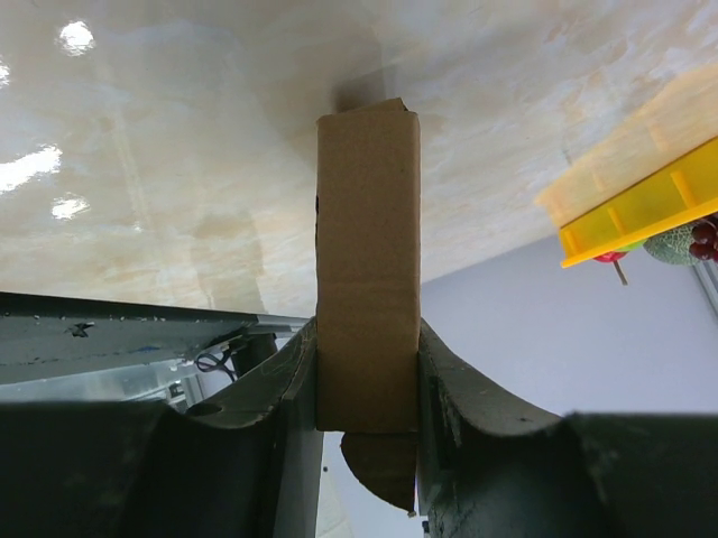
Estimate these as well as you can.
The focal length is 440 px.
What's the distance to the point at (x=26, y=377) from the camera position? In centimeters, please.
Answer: 30.9 centimeters.
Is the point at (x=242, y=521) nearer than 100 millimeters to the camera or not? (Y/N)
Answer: Y.
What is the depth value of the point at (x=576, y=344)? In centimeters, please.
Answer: Depth: 82.4 centimeters.
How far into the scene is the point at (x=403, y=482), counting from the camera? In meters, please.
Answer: Somewhere near 0.118 meters.
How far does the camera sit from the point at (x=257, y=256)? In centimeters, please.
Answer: 24.8 centimeters, roughly.
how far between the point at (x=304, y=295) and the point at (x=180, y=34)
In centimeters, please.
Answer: They're about 37.8 centimeters apart.
